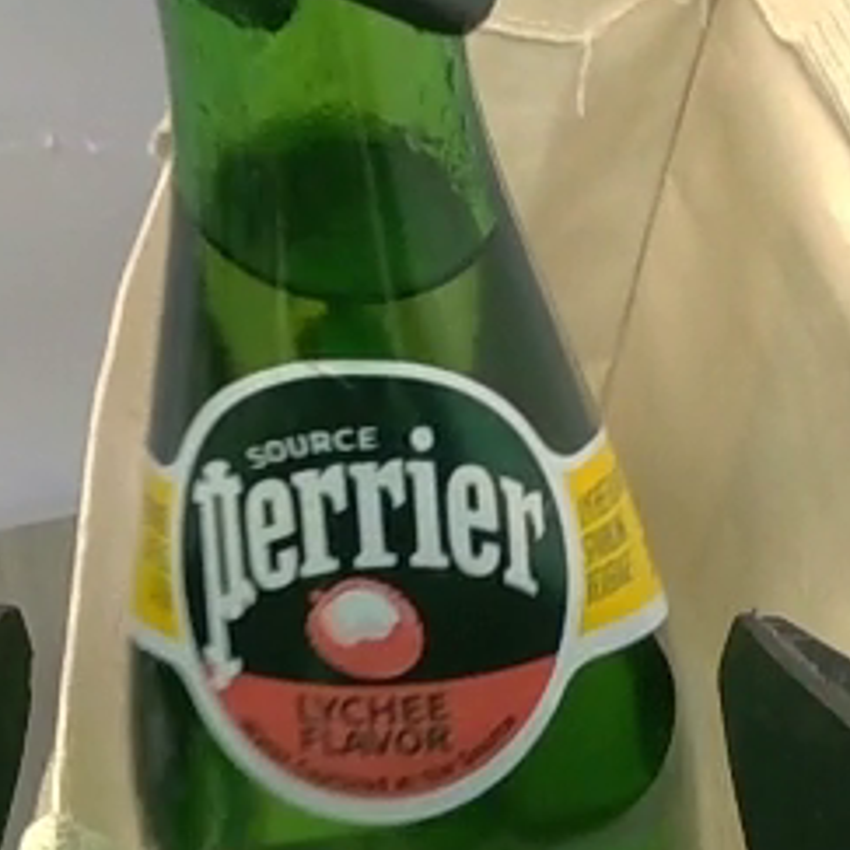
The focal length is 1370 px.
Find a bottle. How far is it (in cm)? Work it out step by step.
Pixel: (414, 781)
Edge pixels: (135, 610), (660, 590)
Span in the image = √((660 - 135)² + (610 - 590)²) = 525 px
True span ≈ 5.0 cm
Distance from the camera = focal length · true span / span in the image = 1370 · 5.0 / 525 = 13.0 cm
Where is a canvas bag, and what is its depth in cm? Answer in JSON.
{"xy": [820, 327], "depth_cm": 34.2}
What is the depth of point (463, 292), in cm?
11.6
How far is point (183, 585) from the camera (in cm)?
12.0
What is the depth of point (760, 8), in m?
0.359
